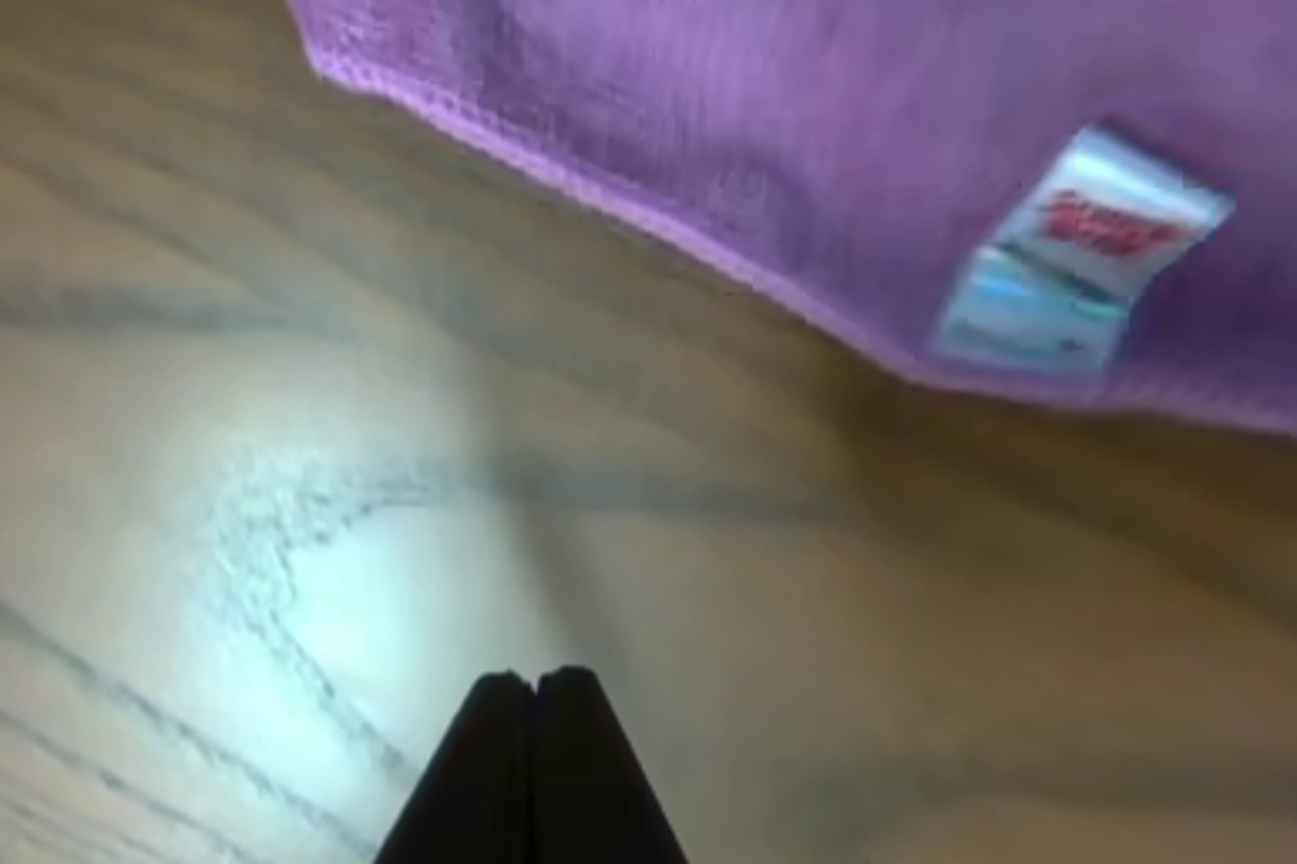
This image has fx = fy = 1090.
The longest visible dimension of the small white label is 34 millimetres.
The real width of the small white label is roughly 21 millimetres.
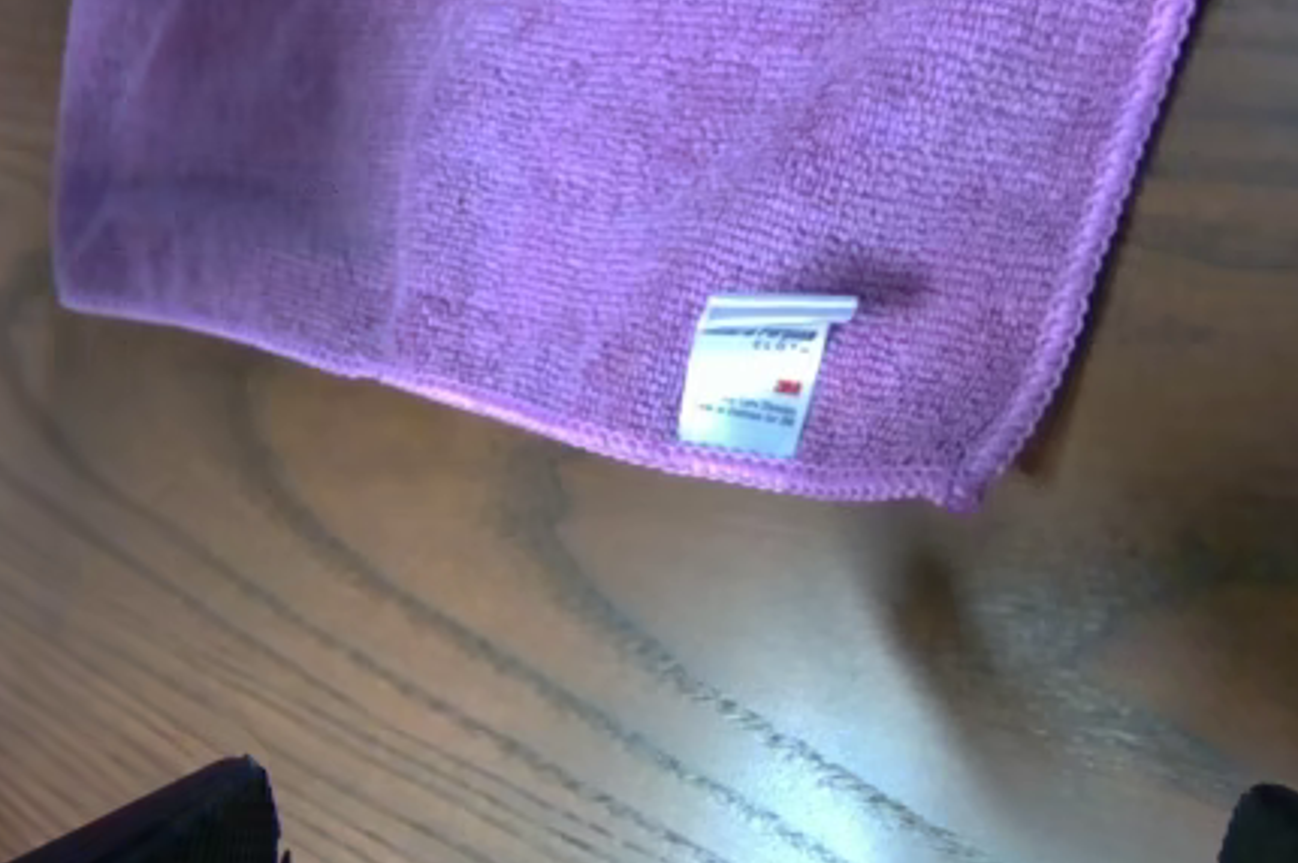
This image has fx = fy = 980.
The real width of the little white tag is roughly 20 millimetres.
